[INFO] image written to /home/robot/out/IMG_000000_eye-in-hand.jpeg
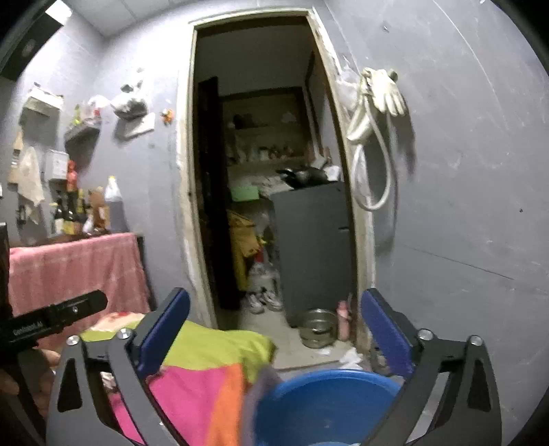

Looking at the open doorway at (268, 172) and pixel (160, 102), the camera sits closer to pixel (160, 102).
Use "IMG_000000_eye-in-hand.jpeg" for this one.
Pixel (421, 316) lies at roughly 55.6 centimetres from the camera.
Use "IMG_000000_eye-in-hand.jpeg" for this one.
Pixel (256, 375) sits 27.4 centimetres from the camera.
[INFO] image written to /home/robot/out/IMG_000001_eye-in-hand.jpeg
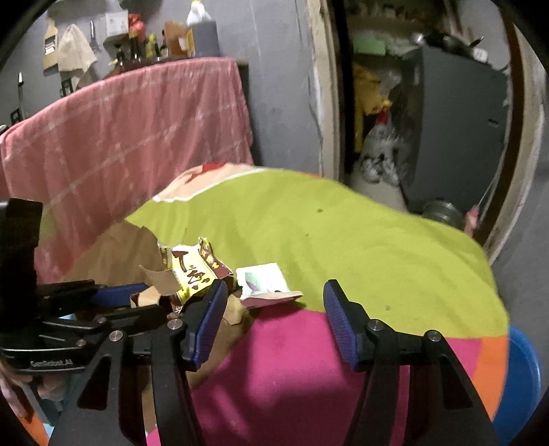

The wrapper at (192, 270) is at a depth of 16.0 centimetres.
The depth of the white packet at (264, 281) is 15.8 centimetres.
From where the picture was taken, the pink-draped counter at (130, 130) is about 27.4 centimetres away.
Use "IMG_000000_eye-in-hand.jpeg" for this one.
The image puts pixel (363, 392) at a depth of 30.3 centimetres.
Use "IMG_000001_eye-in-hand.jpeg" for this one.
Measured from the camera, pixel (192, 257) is 17.8 centimetres away.
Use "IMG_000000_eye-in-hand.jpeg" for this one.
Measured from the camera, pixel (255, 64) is 146.8 centimetres away.
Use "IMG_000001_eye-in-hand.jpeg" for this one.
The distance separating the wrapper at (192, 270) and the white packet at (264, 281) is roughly 5.9 centimetres.
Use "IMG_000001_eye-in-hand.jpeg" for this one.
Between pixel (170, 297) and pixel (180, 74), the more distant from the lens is pixel (180, 74).
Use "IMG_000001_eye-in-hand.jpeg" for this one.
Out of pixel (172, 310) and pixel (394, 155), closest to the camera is pixel (172, 310).
